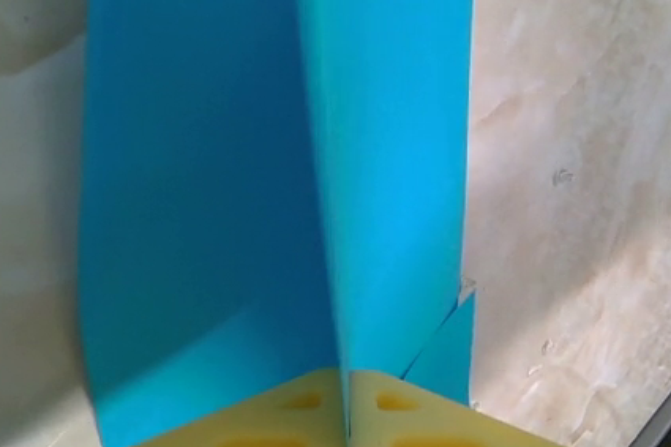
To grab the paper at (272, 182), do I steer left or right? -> The answer is left.
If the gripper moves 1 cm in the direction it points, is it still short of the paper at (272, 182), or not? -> yes
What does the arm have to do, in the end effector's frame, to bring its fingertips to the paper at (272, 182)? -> Move the gripper 1.3 cm to the left, 2.4 cm up and 2.5 cm forward.
